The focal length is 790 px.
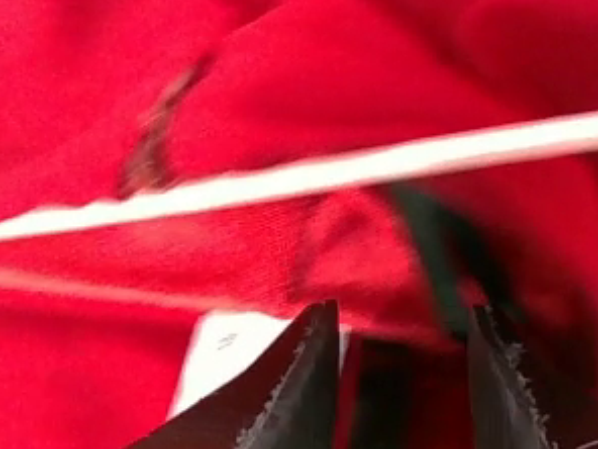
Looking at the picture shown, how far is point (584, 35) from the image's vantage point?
0.582 ft

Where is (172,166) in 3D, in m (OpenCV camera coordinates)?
(-0.029, -0.013, 0.194)

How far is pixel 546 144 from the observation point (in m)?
0.169

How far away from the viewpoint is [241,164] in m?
0.187

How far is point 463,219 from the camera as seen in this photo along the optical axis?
168 millimetres

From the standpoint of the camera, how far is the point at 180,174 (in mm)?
193

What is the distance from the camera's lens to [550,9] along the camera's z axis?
0.590 ft

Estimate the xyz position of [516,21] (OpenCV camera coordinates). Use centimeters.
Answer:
(5.0, -4.6, 18.2)

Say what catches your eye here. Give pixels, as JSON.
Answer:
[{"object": "hanger wire", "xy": [554, 138]}]

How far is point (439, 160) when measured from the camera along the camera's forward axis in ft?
0.557

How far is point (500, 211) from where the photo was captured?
0.166m
